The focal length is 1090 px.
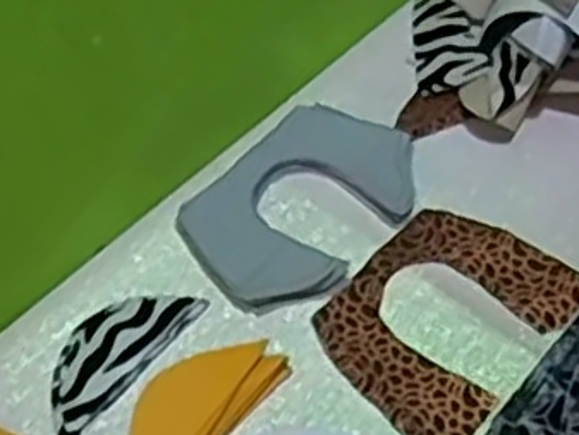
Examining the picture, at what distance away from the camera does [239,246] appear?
0.706 m

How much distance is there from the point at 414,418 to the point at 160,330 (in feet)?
0.548

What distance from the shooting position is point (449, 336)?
65.1 centimetres

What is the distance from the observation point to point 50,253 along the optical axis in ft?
2.342

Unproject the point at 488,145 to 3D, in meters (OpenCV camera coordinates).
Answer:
(0.134, -0.048, 0.721)

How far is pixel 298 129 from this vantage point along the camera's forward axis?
0.750 meters

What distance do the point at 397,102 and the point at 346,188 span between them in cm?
8.8

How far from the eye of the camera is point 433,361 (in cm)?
64.5

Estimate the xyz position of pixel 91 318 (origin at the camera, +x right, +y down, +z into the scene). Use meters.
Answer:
(-0.121, 0.062, 0.684)

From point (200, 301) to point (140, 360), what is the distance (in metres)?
0.051

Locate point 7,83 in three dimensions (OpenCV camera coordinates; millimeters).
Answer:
(-154, -74, 600)

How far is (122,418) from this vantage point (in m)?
0.656

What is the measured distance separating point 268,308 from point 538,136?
216mm

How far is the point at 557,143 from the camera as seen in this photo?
0.720 m

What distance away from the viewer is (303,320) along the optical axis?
0.674 m

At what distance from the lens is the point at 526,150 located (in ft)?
2.357

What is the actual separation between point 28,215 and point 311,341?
0.189 m
